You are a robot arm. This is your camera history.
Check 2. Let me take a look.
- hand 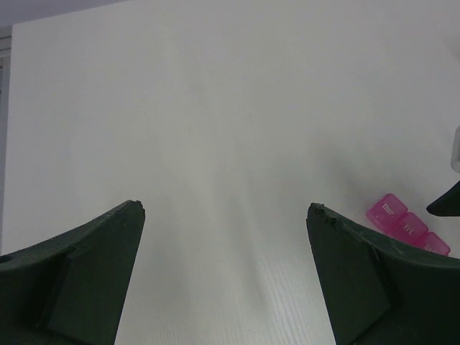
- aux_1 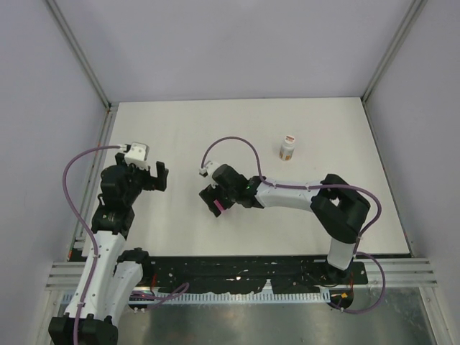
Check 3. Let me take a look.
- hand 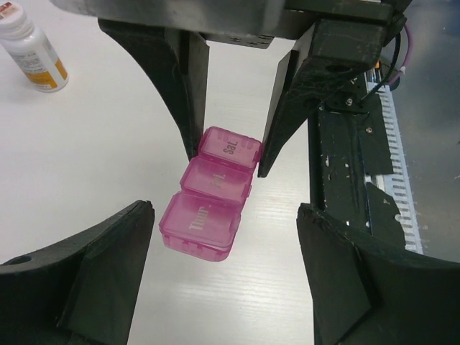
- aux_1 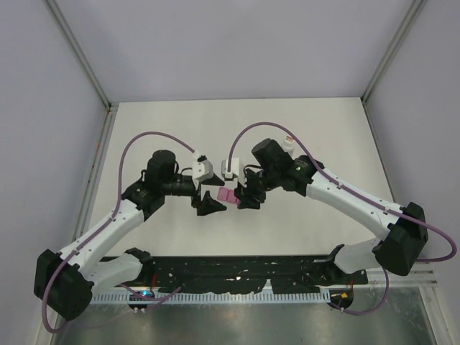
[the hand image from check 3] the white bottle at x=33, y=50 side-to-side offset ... left: 9 inches
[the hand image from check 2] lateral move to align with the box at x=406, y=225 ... right: 8 inches
